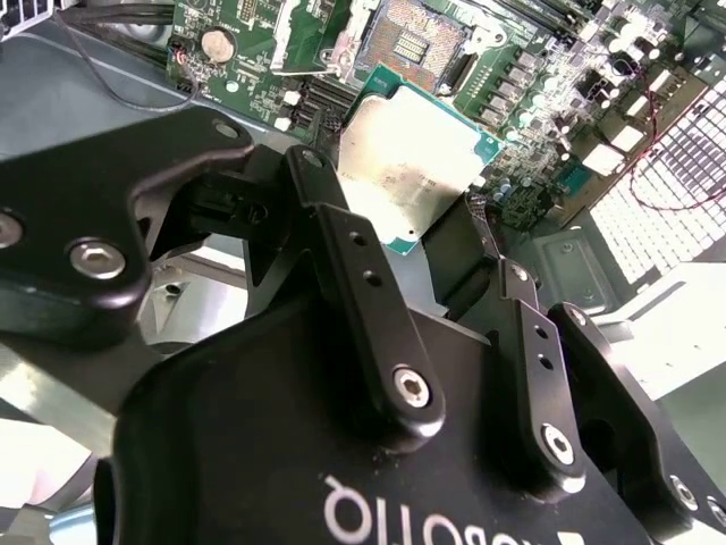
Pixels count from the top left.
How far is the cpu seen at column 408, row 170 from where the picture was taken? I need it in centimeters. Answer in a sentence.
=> In this image, the depth of the cpu seen at column 408, row 170 is roughly 15 cm.
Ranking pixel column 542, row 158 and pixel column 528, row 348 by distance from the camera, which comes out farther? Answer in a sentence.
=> In terms of distance to the camera, between pixel column 542, row 158 and pixel column 528, row 348 the larger belongs to pixel column 542, row 158.
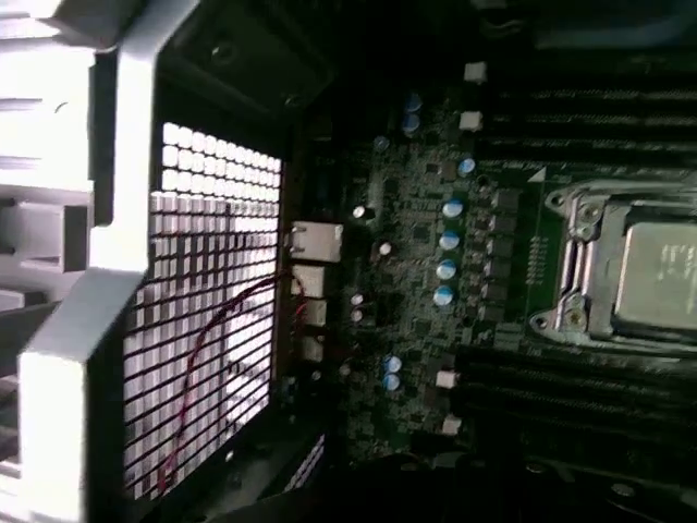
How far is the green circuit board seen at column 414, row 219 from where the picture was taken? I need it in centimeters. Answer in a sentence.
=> In this image, the depth of the green circuit board seen at column 414, row 219 is roughly 21 cm.
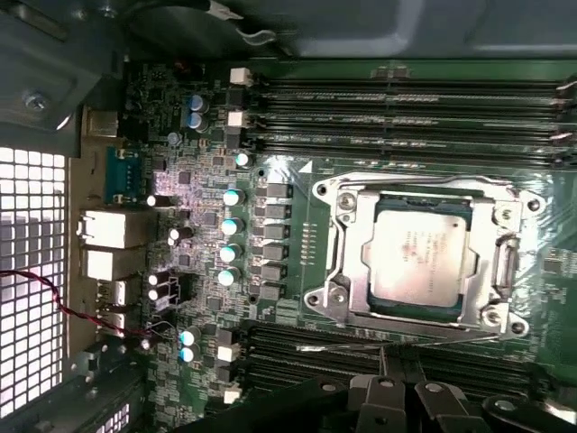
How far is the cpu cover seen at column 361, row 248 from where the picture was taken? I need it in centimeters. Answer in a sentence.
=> In this image, the depth of the cpu cover seen at column 361, row 248 is roughly 17 cm.
